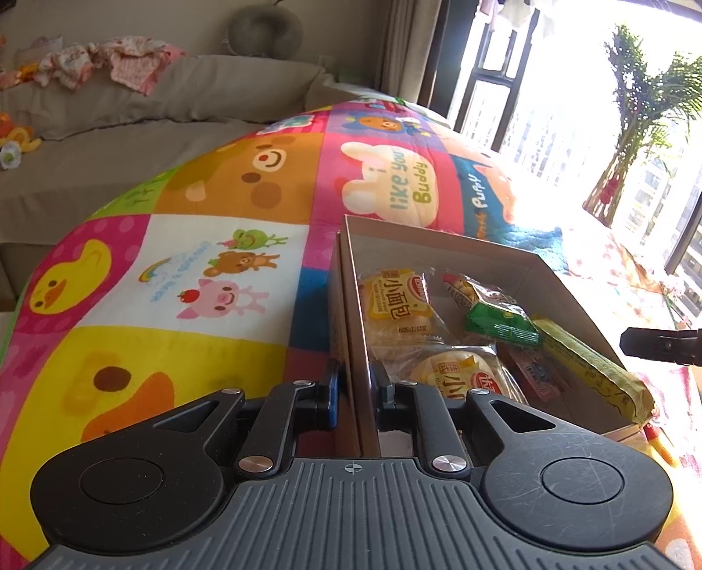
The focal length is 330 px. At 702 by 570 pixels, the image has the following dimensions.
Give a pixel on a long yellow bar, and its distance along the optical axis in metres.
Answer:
(588,368), 0.168 metres

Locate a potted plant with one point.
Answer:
(636, 123)

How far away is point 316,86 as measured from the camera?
1.064 meters

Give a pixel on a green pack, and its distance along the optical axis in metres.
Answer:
[500, 322], 0.214 metres

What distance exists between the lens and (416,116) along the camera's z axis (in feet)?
2.069

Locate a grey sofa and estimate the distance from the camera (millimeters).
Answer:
(110, 132), 830 millimeters

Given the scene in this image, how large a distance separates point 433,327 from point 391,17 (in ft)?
4.304

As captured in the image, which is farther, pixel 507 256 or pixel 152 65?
pixel 152 65

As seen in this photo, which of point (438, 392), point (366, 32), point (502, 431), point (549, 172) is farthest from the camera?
point (549, 172)

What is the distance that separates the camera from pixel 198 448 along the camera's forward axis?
0.198ft

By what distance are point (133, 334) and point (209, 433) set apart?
0.600 feet

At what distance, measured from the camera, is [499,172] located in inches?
19.38

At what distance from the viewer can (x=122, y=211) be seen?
1.110 ft

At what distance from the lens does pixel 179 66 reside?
899 mm

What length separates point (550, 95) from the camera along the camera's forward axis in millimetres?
2057

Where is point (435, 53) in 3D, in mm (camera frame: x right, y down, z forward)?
(300, -861, 947)

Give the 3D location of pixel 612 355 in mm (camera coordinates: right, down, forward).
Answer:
(181, 46, 173)

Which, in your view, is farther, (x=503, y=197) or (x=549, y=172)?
(x=549, y=172)

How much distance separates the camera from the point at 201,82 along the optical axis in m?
0.966

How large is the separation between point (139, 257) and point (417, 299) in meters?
0.302

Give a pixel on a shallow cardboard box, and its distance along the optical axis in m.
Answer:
(439,237), 0.259 m

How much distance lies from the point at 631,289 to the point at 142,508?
0.703m
